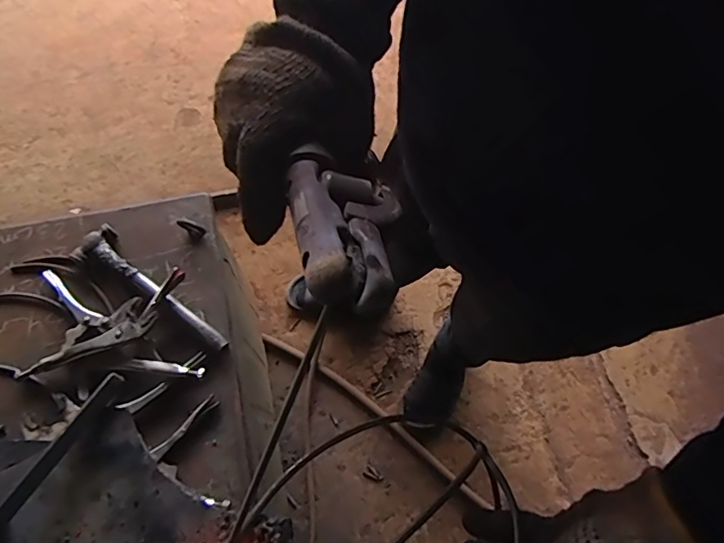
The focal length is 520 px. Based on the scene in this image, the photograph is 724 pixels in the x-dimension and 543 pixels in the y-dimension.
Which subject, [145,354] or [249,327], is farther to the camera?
[249,327]

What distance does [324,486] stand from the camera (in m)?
1.121

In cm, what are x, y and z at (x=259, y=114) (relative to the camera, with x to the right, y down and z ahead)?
(-5.8, -9.0, 29.9)

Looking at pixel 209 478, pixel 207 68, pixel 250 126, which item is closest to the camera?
pixel 250 126

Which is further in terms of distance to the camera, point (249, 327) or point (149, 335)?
point (249, 327)

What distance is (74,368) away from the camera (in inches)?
26.16

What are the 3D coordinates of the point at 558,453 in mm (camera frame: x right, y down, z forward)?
(438, 405, 1156)

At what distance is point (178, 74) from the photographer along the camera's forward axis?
5.075 ft

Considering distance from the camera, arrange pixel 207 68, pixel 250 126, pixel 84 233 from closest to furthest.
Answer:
pixel 250 126 → pixel 84 233 → pixel 207 68

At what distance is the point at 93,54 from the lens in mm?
1610

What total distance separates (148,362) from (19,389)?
16.7cm

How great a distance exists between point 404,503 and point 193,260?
728mm

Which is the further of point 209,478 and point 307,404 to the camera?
point 307,404

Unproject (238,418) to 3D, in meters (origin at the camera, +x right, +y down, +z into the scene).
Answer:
(-0.156, 0.186, 0.664)

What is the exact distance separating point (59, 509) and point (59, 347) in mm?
412

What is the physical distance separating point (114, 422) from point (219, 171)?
111.1cm

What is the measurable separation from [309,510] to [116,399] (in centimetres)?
59.3

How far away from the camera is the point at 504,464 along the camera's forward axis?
3.768 ft

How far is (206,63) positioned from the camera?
1595mm

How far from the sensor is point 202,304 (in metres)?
0.693

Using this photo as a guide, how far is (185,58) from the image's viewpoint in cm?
160.2

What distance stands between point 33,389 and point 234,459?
0.884 feet

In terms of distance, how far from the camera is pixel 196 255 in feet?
2.340
